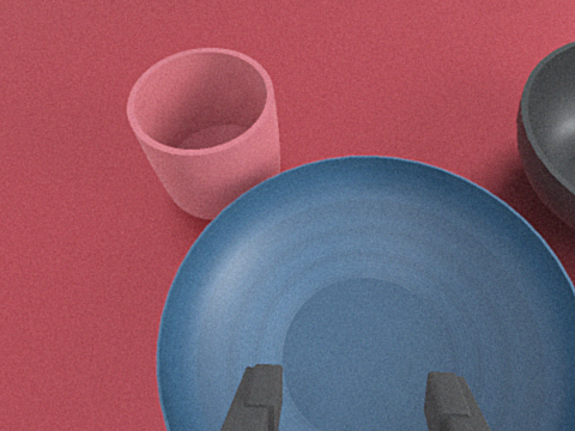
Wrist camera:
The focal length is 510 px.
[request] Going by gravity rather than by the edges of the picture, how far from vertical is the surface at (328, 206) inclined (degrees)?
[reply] 50
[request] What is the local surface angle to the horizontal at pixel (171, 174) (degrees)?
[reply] 89
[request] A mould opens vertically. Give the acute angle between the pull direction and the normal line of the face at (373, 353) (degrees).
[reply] 0
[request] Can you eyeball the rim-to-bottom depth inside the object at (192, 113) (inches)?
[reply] 2.1
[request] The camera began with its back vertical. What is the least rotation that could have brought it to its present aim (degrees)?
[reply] 59
